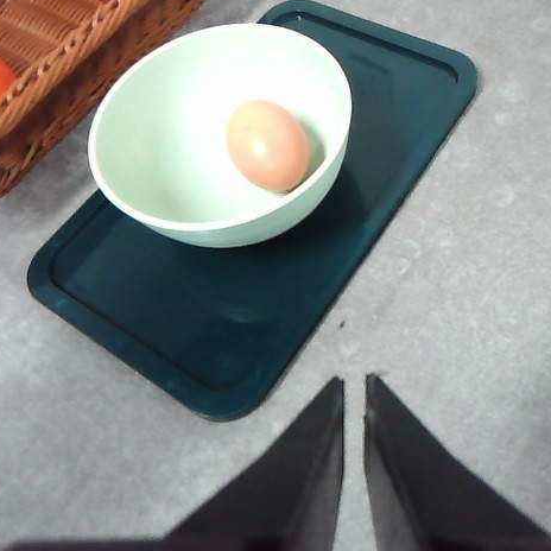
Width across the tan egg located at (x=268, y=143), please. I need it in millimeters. roughly 45 millimeters
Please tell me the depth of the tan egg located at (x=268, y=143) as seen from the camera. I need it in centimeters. Its depth is about 28.1 centimeters.
